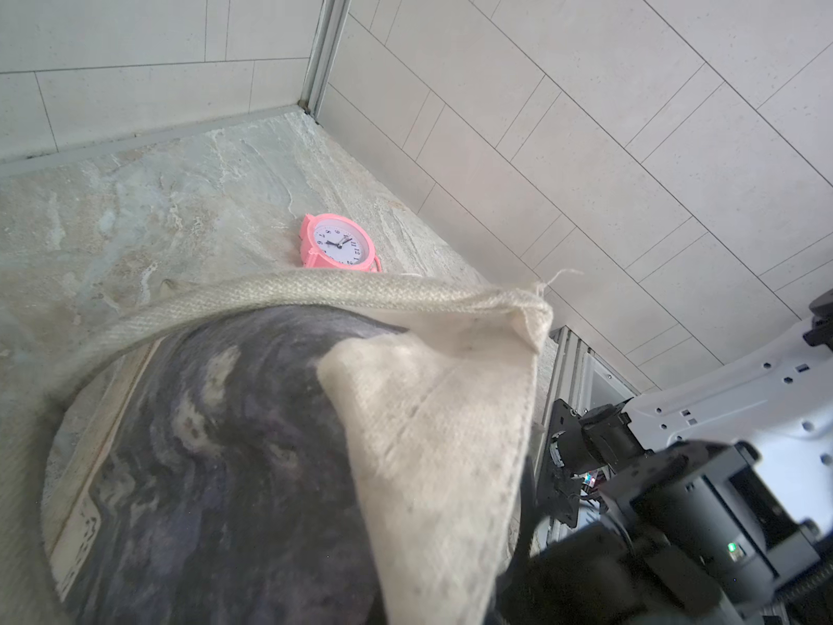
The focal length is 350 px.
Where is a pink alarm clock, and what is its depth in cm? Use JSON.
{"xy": [336, 244], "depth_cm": 52.2}
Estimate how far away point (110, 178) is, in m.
0.419
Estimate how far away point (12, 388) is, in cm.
28.4
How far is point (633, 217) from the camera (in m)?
0.614
